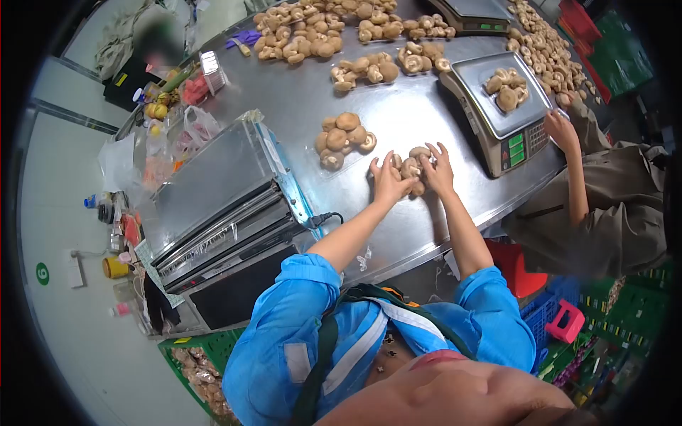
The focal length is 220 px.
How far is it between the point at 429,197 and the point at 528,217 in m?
0.356

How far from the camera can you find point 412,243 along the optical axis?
55.2 centimetres

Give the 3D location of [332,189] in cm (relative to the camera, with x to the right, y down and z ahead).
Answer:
(-4.2, -4.5, 57.9)

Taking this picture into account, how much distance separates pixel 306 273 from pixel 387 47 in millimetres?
759

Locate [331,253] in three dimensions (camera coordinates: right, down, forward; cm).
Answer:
(-2.9, 8.3, 37.4)

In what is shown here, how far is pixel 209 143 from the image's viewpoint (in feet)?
1.434

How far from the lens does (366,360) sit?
0.585 ft

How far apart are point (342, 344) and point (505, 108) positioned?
624 mm

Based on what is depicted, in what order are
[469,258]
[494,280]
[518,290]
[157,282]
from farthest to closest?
[518,290] → [157,282] → [469,258] → [494,280]

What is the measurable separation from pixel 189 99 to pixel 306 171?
0.559 m

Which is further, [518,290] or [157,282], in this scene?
[518,290]

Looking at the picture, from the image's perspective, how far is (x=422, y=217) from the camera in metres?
0.557

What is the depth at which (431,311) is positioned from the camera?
30.4 centimetres

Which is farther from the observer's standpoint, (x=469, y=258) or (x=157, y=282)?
(x=157, y=282)

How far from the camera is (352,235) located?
401 mm

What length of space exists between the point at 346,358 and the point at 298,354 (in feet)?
0.155

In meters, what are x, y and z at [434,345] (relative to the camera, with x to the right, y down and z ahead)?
(0.091, 0.147, 0.183)

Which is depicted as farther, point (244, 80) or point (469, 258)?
point (244, 80)

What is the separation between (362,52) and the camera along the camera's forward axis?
601mm

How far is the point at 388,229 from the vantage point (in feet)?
1.828

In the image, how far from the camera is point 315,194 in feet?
1.925

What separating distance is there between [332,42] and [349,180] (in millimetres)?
468

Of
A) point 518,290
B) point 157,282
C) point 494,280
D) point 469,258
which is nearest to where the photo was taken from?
point 494,280
